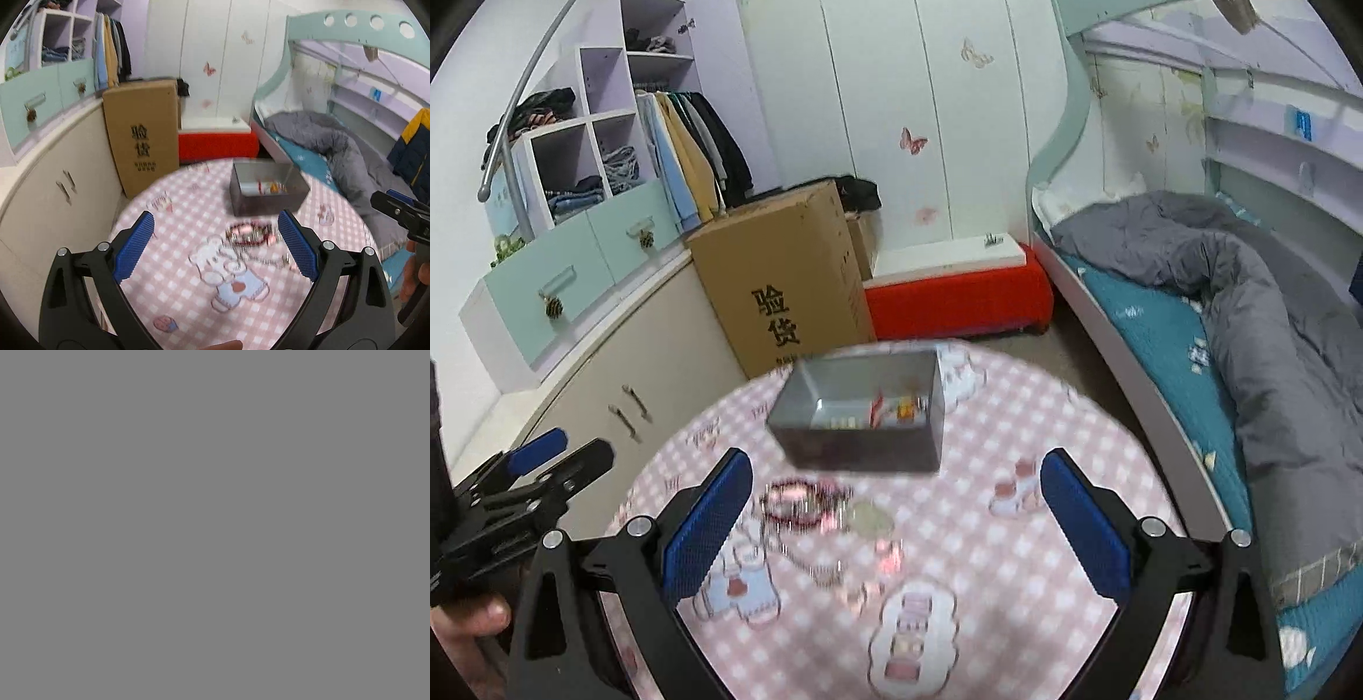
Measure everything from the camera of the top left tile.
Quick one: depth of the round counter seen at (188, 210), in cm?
Around 30.4 cm
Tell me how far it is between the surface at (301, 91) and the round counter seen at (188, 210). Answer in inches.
Around 76.7 in
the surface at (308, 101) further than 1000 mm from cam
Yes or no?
Yes
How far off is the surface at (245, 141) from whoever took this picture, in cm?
Around 150.1 cm
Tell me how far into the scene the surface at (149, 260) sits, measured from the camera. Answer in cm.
Around 21.3 cm
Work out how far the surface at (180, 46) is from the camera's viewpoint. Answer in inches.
Around 46.9 in
